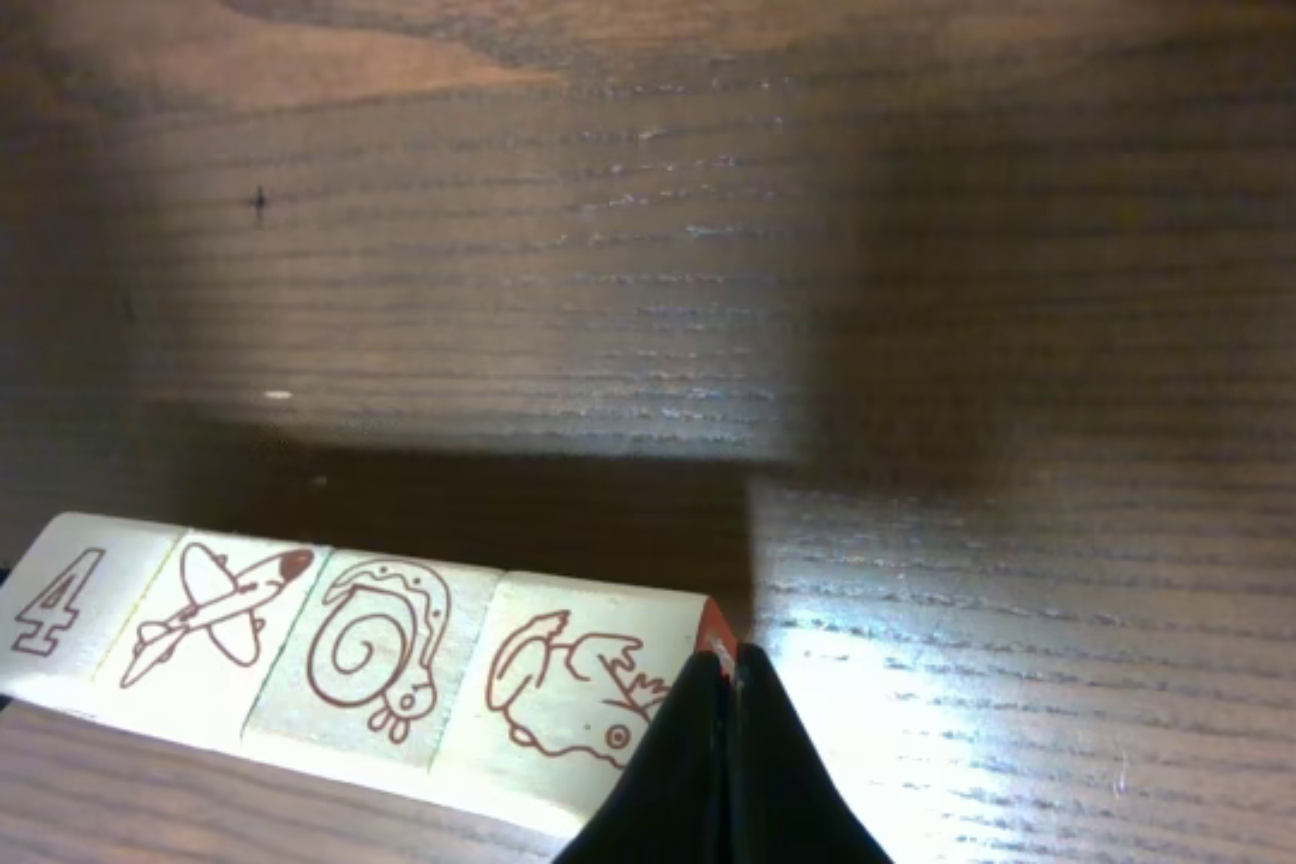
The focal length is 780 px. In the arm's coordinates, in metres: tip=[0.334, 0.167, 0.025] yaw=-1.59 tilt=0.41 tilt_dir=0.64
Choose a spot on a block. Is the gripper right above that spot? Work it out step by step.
Block: at (30, 651)
Going straight down, the gripper lands at: (755, 621)
Gap right in the image ≈ -0.107 m
Gap up in the image ≈ -0.003 m
Image right, in the arm's axes = (cos(yaw), sin(yaw)) = (cos(-1.59), sin(-1.59)) = (-0.019, -1.000)
Image up, in the arm's axes = (-sin(yaw), cos(yaw)) = (1.000, -0.019)
Move = gap right · image right + gap up · image up = -0.107 · (-0.019, -1.000) + (-0.003) · (1.000, -0.019) = (-0.001, 0.107) m
Target = tip + move = (0.334, 0.167) + (-0.001, 0.107) = (0.333, 0.274) m
Length of the move = √((-0.001)² + 0.107²) = 0.107 m
Lined up (within 0.02 m)? 0.107 ≥ 0.02, so no
